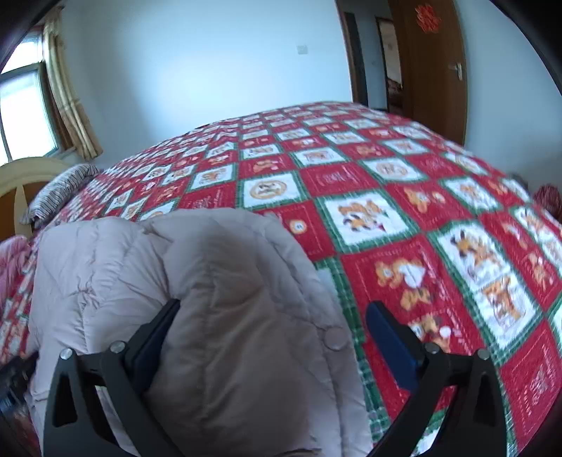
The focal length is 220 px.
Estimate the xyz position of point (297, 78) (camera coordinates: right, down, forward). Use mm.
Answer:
(199, -1432, 1505)

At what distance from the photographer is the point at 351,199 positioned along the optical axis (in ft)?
0.79

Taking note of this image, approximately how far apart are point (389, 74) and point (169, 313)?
4.37m

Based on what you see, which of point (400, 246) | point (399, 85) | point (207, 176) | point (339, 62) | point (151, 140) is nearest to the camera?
point (400, 246)

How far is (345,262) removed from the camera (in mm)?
177

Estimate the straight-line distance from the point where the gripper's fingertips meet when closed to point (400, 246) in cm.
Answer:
12.7

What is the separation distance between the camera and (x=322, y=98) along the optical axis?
1643 millimetres

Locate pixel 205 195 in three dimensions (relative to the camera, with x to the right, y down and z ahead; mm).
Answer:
(-104, -67, 307)

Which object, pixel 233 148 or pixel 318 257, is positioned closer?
pixel 318 257

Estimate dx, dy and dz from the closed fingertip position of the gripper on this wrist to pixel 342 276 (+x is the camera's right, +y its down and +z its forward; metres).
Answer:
(0.054, -0.008, 0.037)

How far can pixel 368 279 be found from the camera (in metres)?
0.16

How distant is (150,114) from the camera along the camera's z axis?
1502mm

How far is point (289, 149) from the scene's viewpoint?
0.41 m

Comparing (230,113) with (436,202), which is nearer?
(436,202)

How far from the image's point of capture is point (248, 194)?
289mm

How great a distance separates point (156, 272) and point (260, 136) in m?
0.52

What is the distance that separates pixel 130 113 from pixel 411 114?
2912 millimetres

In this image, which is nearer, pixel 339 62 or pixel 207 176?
pixel 207 176

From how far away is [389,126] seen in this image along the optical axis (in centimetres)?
44.5

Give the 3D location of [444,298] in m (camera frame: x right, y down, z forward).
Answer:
(0.131, 0.045, 0.123)

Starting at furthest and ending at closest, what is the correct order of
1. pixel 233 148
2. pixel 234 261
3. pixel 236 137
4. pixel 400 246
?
pixel 236 137, pixel 233 148, pixel 400 246, pixel 234 261

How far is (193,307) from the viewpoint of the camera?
9.6cm

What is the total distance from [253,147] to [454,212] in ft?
1.38

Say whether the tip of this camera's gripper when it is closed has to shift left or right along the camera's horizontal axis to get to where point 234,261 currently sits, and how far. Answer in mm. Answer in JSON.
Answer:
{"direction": "left", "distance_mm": 25}

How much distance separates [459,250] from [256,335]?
0.20 metres

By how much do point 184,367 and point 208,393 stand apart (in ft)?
0.05

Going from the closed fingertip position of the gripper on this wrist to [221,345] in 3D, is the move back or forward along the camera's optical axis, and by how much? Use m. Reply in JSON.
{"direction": "back", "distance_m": 0.044}
